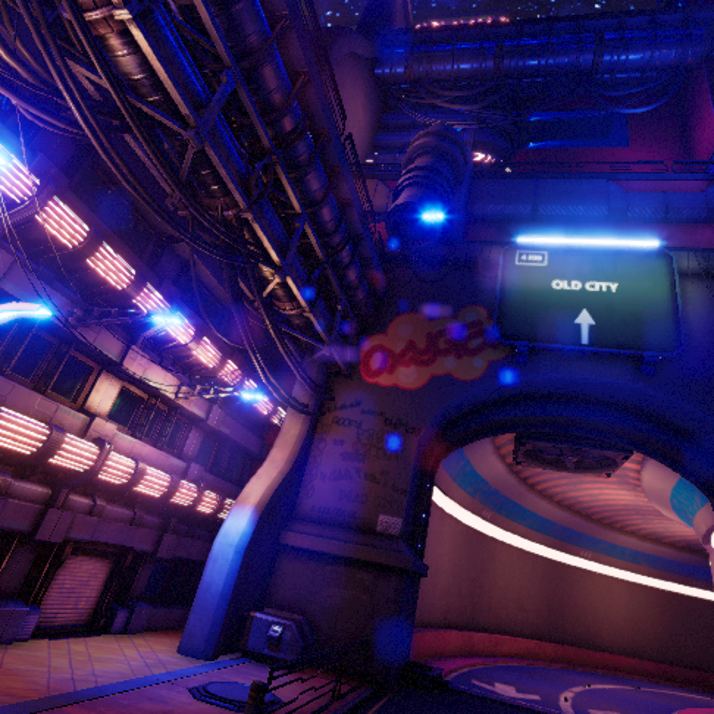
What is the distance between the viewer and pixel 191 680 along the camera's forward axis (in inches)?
483

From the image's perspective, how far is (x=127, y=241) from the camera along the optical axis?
1514 cm

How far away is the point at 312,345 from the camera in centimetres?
1981

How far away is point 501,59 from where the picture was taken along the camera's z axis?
125 feet

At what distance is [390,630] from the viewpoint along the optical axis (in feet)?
54.9

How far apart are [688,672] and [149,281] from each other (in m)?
56.8

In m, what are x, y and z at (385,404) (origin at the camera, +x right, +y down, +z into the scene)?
(1.35, 2.04, 20.96)

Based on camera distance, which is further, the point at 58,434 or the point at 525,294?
the point at 525,294

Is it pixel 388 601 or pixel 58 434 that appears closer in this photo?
pixel 58 434

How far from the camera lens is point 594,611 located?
4305 centimetres

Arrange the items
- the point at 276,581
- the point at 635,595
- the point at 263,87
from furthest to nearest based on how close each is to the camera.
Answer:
the point at 635,595, the point at 276,581, the point at 263,87

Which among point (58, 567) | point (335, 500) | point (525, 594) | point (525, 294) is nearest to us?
point (58, 567)

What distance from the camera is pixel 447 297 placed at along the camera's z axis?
74.3 ft

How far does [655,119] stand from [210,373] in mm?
42897

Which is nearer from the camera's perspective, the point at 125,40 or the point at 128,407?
the point at 125,40

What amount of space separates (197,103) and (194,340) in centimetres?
817

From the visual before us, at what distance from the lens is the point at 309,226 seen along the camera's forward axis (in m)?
16.0

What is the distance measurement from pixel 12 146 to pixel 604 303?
2078cm

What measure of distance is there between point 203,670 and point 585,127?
46427 millimetres

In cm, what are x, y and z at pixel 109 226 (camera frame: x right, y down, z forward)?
(-732, -394, 1446)

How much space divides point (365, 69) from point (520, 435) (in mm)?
33853

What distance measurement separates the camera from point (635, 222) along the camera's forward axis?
79.6ft

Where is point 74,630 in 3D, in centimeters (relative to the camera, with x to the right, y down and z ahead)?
(-815, 791, 1495)
